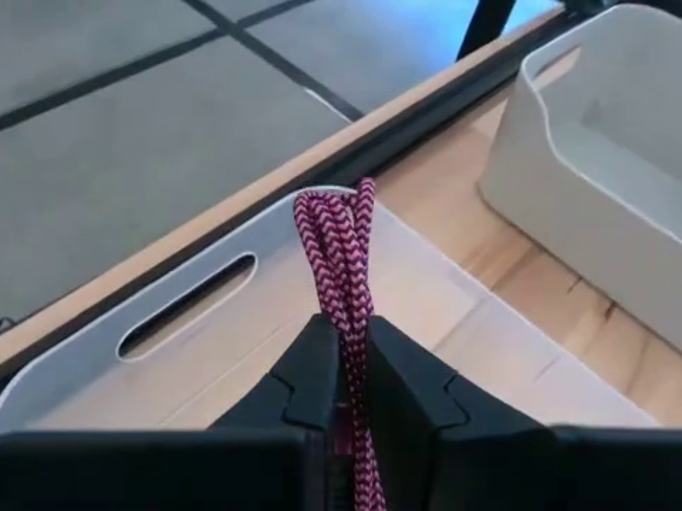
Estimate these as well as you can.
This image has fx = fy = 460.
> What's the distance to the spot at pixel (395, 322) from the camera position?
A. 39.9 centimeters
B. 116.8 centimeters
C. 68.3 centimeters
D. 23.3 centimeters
D
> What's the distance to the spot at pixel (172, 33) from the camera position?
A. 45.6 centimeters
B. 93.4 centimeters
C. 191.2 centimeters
C
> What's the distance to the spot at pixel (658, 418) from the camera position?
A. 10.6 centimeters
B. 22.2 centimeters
B
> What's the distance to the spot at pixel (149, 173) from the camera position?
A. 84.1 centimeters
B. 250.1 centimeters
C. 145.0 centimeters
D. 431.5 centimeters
C
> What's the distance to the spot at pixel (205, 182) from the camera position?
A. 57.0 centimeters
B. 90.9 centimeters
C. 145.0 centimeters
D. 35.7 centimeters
C
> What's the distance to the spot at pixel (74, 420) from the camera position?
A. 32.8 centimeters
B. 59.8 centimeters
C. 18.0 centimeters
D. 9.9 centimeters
C
